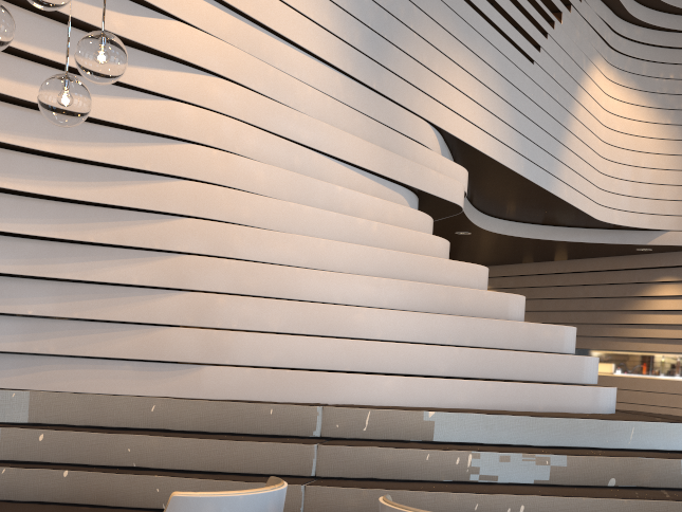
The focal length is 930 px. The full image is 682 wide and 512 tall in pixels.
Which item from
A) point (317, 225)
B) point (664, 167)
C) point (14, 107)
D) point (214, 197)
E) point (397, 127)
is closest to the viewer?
point (14, 107)

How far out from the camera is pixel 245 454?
14.6ft

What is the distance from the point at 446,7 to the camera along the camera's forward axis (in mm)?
7125

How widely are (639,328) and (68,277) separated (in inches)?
388

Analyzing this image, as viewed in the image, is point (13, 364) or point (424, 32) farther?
point (424, 32)

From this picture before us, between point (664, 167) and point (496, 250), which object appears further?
point (496, 250)

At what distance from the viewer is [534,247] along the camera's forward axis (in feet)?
40.4

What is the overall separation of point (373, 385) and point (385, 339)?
0.33 meters

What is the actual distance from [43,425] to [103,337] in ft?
1.70

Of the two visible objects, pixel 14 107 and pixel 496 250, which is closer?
pixel 14 107

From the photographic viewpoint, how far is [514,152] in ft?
27.7

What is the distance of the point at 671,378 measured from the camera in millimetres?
12634

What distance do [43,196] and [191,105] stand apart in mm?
871

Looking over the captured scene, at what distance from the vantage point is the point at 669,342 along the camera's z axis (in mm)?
12257

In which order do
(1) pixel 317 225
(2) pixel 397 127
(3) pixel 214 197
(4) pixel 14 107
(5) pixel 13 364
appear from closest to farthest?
(4) pixel 14 107
(5) pixel 13 364
(3) pixel 214 197
(1) pixel 317 225
(2) pixel 397 127

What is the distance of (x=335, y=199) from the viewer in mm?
5521

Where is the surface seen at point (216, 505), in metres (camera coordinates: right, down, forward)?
(-0.36, 0.71, 2.61)

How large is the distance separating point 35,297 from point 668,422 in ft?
11.5

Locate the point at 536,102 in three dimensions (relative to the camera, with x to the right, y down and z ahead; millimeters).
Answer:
(1814, -1412, 8928)

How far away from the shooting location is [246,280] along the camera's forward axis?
4.76 m

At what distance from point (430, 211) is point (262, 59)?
276cm

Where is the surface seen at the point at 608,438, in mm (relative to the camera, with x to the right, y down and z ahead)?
(1483, 1010, 5125)

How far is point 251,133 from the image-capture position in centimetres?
497
